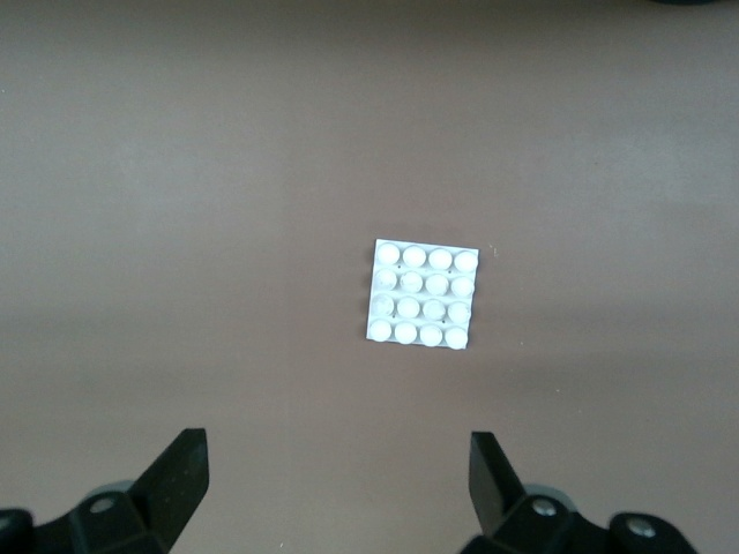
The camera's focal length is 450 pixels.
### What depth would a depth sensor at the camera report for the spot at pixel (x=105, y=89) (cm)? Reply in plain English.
Looking through the camera, the spot at pixel (x=105, y=89) is about 53.8 centimeters away.

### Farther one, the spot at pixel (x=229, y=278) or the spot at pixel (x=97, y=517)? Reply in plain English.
Seen from the camera, of the spot at pixel (x=229, y=278) and the spot at pixel (x=97, y=517) the further one is the spot at pixel (x=229, y=278).

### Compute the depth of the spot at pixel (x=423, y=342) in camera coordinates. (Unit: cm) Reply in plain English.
The spot at pixel (x=423, y=342) sits 56.5 centimeters from the camera.

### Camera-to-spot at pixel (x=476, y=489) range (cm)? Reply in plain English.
The estimated depth of the spot at pixel (x=476, y=489) from the camera is 14.1 centimeters.

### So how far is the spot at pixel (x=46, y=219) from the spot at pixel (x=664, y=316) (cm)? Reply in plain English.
In the real scene, the spot at pixel (x=46, y=219) and the spot at pixel (x=664, y=316) are separated by 79.1 centimeters, point to point.

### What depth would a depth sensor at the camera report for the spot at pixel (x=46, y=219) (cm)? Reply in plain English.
The camera sees the spot at pixel (x=46, y=219) at a depth of 55.8 centimeters.

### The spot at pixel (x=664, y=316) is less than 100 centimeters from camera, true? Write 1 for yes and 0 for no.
1

